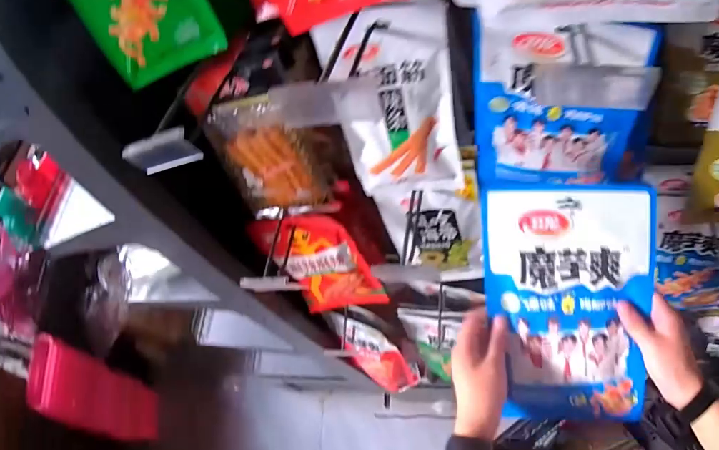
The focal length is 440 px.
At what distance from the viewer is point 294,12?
0.347m

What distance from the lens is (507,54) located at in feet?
1.267

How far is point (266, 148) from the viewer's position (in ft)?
1.782

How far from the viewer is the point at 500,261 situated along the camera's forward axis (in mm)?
406

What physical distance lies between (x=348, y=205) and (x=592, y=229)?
1.399 feet

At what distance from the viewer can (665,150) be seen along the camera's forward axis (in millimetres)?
533

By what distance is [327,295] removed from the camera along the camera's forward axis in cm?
84.0

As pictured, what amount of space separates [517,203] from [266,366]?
137.5 cm

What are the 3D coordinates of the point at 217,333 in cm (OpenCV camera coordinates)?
(-45.9, 30.5, 129.7)

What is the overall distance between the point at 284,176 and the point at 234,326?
87.1cm

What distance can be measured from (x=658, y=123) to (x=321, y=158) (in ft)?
1.539

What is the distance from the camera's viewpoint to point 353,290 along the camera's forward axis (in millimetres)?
814

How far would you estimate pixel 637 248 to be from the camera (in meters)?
0.353

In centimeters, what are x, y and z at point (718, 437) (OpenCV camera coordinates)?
(32.0, 19.7, 26.9)

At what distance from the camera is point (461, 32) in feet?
1.414

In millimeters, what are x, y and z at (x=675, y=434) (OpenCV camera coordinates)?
(296, 205, 309)
